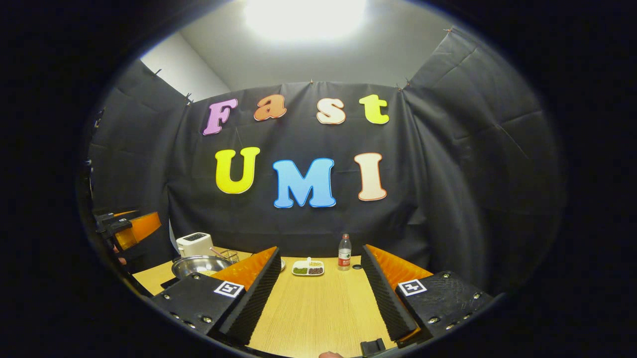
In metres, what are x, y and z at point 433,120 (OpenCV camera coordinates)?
(0.630, -0.393, 0.656)

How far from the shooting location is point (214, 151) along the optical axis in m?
0.896

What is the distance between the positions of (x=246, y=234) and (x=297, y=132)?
786mm

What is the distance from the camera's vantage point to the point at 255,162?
2.979 feet

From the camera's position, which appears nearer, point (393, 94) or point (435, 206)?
point (435, 206)

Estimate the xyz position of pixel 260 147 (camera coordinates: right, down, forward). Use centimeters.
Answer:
(-36.6, -24.6, 91.7)

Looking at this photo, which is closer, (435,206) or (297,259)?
(435,206)

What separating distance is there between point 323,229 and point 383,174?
500 millimetres

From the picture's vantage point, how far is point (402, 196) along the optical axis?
842mm

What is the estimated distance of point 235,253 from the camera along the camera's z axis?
81.1 cm

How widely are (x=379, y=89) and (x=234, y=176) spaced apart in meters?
1.237

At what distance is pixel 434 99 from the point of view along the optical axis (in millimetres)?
611

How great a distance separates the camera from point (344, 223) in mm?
862

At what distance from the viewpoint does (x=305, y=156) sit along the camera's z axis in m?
0.904

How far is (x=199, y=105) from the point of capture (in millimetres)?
884

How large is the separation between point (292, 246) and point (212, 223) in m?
0.573

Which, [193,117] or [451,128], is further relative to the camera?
[193,117]

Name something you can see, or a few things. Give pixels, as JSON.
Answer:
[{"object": "wooden table", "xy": [318, 308]}]
